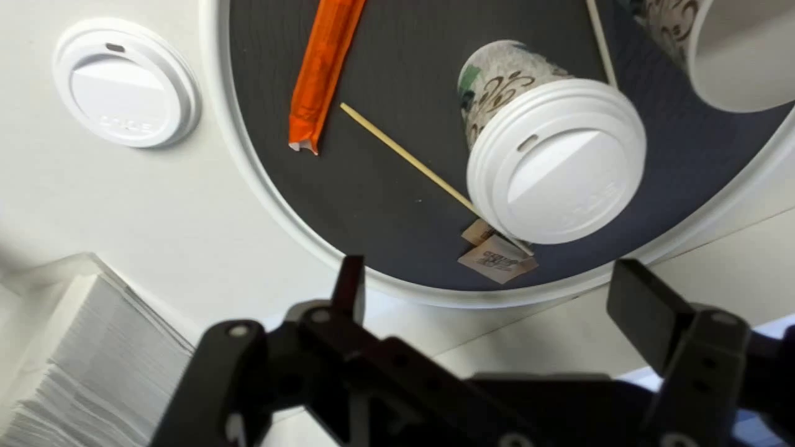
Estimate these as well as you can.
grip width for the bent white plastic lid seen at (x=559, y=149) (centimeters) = 8.9
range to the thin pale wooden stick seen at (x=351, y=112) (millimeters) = 323
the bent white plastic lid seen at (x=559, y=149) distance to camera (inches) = 8.5
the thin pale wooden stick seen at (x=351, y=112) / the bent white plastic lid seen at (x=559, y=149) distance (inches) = 6.3
